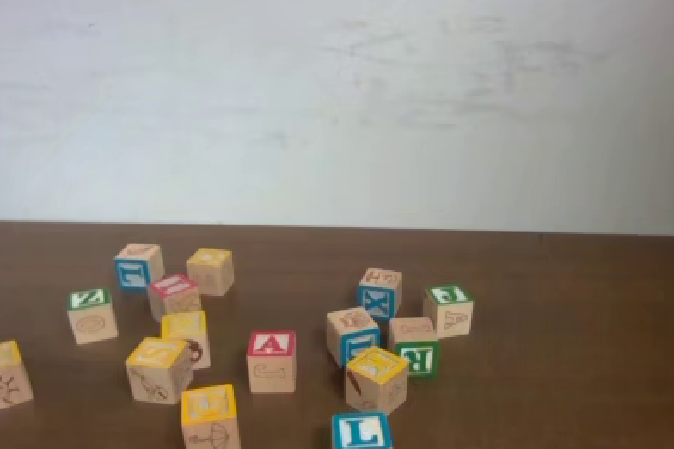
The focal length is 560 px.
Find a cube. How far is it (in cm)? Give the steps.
Position in the image: (270, 358)
Edge pixels: (271, 331), (271, 393)
Size in pixels = 393 - 331 = 62 px
Real size ~ 4.2 cm
Distance from the camera = focal length * real size / size in pixels = 560 * 4.2 / 62 = 37.9 cm
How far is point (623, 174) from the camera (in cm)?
60.4
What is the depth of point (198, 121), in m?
0.585
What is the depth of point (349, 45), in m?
0.548
